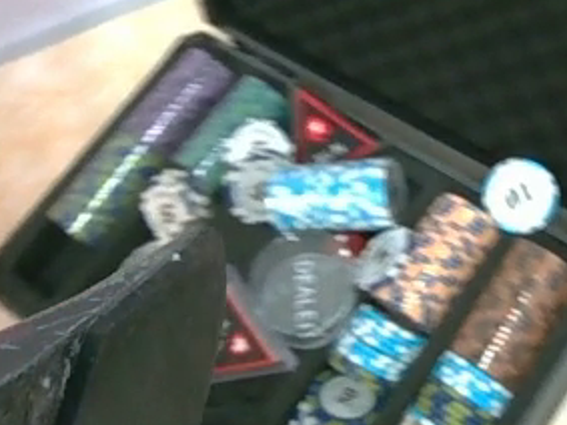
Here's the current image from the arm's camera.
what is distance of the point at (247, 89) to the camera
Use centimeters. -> The point at (247, 89) sits about 53.5 centimeters away.
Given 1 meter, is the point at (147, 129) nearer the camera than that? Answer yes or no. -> yes
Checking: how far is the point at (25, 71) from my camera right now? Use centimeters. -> Its depth is about 71.7 centimeters.
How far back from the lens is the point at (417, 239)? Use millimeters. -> That's 460 millimeters.
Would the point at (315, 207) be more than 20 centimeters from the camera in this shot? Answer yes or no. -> yes
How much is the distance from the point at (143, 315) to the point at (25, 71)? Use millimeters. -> The distance is about 638 millimeters.
